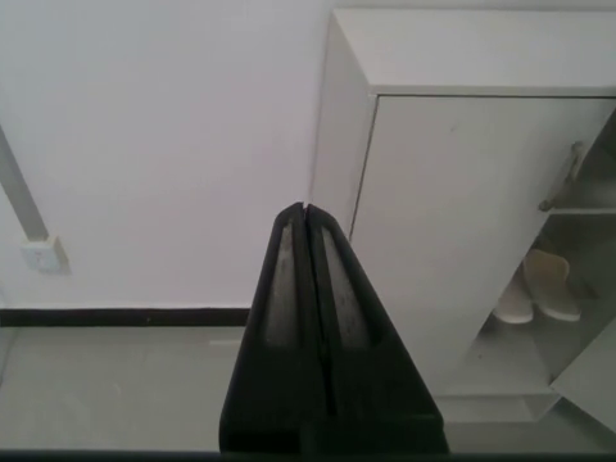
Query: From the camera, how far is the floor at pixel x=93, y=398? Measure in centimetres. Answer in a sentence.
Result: The depth is 86.0 cm.
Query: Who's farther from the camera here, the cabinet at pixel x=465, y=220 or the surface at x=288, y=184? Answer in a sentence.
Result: The surface at x=288, y=184 is the farther one.
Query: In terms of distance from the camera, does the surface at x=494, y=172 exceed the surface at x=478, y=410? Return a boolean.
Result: false
